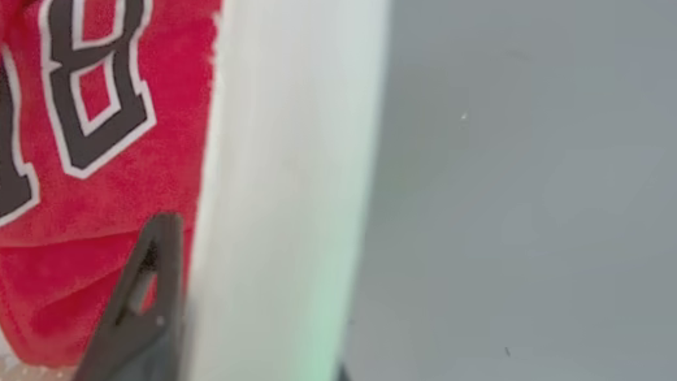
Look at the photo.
[request] How much distance separates the camera from point (491, 347)? (in centimeters) Tell me briefly.
[reply] Looks like 26.6 centimetres.
[request] Need depth of point (521, 190) from the camera. (in centimeters) Tell me briefly.
[reply] Estimated at 26.2 centimetres.
[request] Give me the depth of point (480, 74). (in centimeters) Answer in a sentence.
[reply] It's roughly 25.6 centimetres from the lens.
